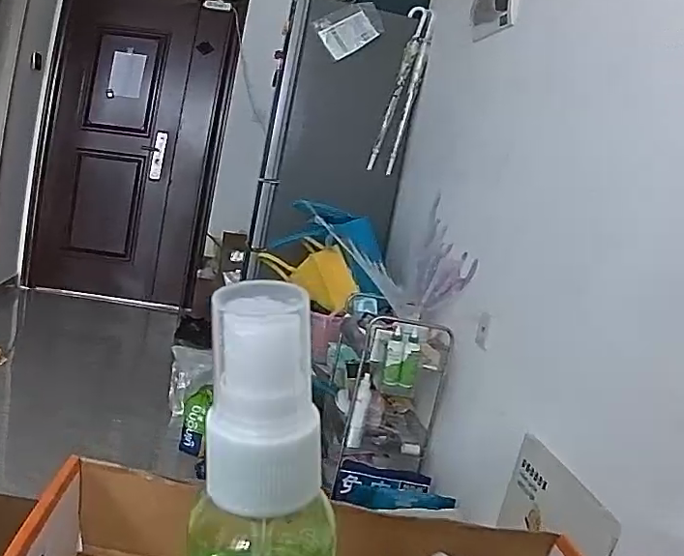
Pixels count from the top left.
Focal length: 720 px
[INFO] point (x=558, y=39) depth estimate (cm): 165.8
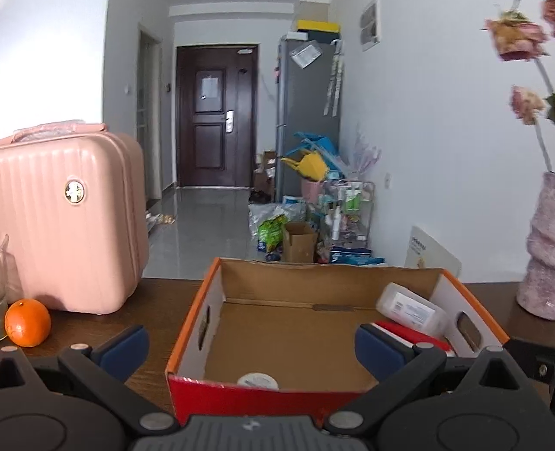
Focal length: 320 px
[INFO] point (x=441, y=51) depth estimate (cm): 106.8
